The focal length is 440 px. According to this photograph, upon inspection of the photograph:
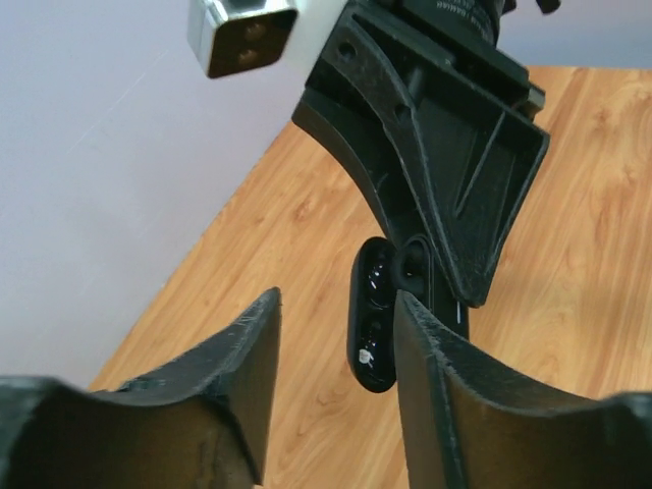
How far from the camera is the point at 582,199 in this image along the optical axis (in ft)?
1.694

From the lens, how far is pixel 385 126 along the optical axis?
7.11 inches

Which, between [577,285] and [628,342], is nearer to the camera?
[628,342]

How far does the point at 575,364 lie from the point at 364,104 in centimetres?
35.9

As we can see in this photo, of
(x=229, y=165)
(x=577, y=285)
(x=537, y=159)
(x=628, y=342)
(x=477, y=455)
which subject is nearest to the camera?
(x=477, y=455)

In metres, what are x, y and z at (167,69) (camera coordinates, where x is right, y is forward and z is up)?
(-0.217, 0.611, 0.239)

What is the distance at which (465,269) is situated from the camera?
0.564 ft

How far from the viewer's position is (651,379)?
0.388 metres

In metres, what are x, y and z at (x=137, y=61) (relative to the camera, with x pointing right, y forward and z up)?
(-0.243, 0.575, 0.235)

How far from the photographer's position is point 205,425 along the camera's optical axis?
0.066 metres

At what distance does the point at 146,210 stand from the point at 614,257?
600mm

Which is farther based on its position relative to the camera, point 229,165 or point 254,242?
point 229,165

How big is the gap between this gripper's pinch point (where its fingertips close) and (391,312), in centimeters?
4.2

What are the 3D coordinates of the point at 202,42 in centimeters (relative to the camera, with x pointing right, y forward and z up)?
(-5.4, 19.4, 8.8)

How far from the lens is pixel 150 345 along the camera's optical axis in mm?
631

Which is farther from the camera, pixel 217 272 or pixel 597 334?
pixel 217 272

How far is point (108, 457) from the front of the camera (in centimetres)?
4.5

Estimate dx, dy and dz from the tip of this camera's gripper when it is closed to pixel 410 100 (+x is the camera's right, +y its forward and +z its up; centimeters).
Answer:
(2.8, 2.0, 7.4)

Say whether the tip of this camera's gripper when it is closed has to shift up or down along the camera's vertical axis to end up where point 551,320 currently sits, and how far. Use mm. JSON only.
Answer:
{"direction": "down", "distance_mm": 61}

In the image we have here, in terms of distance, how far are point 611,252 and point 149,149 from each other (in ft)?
1.953

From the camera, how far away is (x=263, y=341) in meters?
0.110

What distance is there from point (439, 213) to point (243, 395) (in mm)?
112

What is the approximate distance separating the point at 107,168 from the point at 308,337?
0.340m

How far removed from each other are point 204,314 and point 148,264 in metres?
0.120

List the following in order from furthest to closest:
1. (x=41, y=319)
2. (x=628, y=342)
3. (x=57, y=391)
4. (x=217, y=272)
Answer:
(x=217, y=272) > (x=41, y=319) > (x=628, y=342) > (x=57, y=391)

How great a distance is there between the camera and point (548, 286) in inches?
18.56

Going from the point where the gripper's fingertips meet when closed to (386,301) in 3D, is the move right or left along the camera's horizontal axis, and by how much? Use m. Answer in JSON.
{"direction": "right", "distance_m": 0.021}
